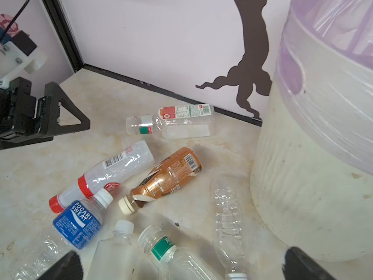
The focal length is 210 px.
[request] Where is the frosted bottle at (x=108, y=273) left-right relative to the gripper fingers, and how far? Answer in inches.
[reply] 4.0 inches to the left
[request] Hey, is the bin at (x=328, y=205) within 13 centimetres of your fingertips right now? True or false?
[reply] false
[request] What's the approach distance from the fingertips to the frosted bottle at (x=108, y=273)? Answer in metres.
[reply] roughly 0.126 metres
